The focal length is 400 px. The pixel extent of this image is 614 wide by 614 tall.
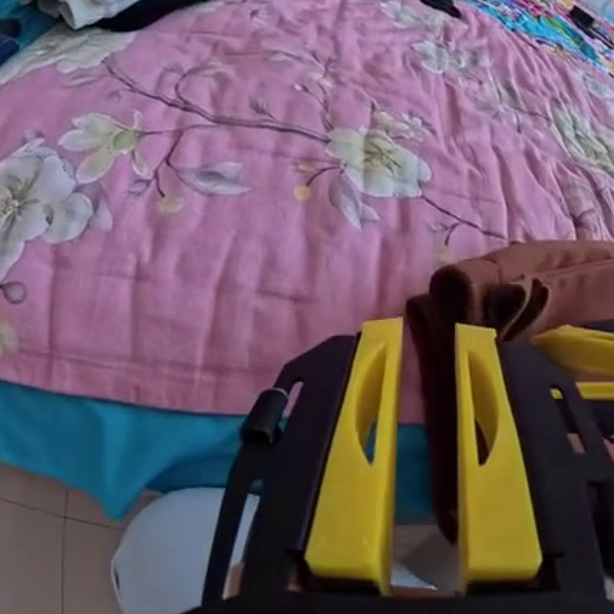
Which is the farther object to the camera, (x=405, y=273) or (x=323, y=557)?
(x=405, y=273)

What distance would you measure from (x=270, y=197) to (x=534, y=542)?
0.295 m

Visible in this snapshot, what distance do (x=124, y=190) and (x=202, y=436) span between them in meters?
0.184

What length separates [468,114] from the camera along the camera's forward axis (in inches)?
17.59

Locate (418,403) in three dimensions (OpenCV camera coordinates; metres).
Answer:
(0.075, 0.067, 0.267)

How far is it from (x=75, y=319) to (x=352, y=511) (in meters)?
0.248

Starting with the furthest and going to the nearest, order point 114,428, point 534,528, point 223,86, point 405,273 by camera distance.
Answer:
point 223,86 > point 405,273 > point 114,428 > point 534,528

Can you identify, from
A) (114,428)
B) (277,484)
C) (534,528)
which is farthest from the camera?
(114,428)

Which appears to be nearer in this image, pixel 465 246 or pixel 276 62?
pixel 465 246

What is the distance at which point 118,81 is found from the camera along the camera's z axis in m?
0.350

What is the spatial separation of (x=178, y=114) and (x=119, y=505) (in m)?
0.306

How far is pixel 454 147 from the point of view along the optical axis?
1.306 ft

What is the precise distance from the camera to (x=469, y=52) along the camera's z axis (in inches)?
21.76

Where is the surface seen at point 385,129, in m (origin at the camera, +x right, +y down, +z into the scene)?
(0.070, -0.177, 0.379)

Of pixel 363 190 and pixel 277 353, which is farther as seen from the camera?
pixel 363 190

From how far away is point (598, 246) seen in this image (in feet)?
1.071

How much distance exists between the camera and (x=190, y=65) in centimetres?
38.4

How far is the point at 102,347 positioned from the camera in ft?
0.830

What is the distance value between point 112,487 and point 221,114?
30.4 cm

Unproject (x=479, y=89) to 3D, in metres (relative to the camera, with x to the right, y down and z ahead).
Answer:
(0.228, -0.318, 0.496)

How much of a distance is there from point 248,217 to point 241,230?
0.013 m

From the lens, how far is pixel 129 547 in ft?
0.742

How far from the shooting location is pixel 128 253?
0.273 metres
